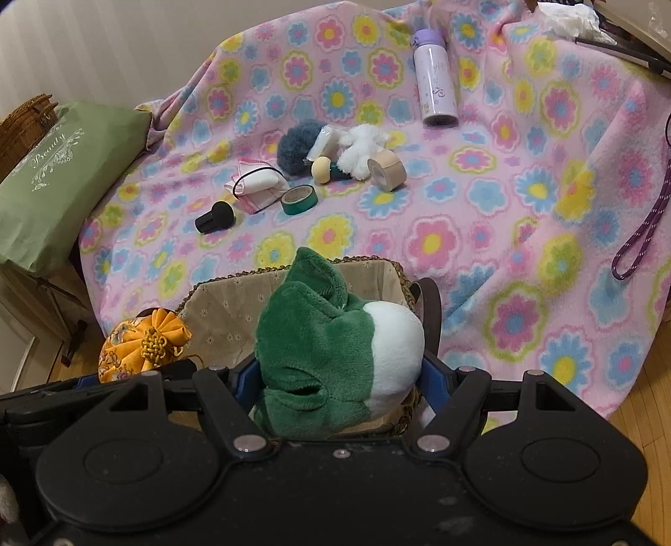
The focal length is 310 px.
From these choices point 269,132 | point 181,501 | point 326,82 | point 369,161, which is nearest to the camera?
point 181,501

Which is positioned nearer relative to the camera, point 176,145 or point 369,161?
point 369,161

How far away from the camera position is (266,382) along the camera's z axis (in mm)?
113

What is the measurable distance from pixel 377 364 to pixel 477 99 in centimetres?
50.4

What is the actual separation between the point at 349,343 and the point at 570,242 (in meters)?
0.24

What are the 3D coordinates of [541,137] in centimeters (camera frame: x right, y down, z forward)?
(24.4, -17.3, 30.1)

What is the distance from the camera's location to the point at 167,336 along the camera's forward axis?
0.17m

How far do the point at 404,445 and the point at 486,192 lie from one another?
33.1cm

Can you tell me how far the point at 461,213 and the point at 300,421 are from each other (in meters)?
0.28

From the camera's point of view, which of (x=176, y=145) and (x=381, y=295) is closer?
(x=381, y=295)

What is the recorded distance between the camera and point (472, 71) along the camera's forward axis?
421 millimetres

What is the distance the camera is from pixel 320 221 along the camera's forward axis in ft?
1.17

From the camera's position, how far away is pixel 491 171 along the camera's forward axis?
341 mm

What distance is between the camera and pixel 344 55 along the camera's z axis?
468 millimetres

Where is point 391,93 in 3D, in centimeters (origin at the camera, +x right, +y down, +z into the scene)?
(8.6, -33.5, 49.0)

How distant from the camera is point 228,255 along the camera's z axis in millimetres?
363

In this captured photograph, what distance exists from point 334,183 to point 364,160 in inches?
2.17

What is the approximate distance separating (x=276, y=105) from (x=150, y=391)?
0.59m

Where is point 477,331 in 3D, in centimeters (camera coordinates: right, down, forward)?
(12.7, 5.1, 27.5)

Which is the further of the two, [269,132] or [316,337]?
[269,132]

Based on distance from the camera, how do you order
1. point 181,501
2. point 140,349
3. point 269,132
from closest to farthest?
1. point 181,501
2. point 140,349
3. point 269,132

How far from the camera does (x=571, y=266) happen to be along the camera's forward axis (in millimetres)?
229

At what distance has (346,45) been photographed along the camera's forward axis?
0.46 meters
